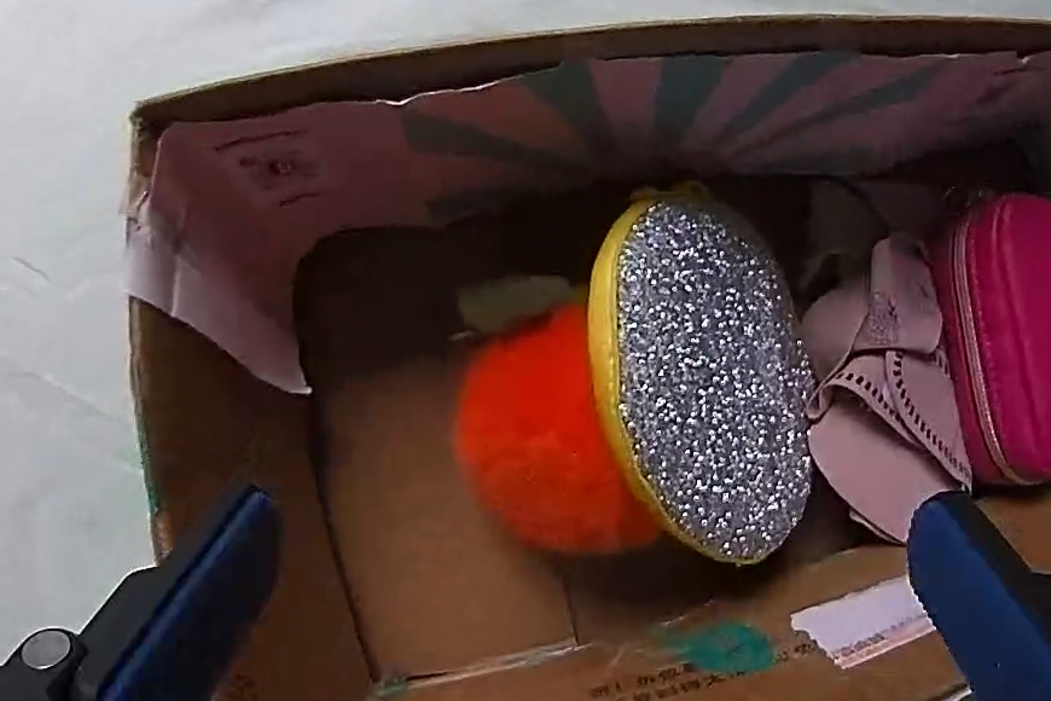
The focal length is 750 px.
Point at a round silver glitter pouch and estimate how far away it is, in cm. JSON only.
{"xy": [708, 377], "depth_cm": 18.3}
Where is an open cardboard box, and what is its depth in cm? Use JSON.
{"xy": [599, 41], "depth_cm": 16.2}
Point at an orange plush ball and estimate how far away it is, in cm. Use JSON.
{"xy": [533, 444], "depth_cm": 17.8}
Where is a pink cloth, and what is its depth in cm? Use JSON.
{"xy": [877, 413], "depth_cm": 22.0}
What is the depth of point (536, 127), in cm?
18.7
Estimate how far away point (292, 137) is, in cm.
16.6
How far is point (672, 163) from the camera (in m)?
0.223
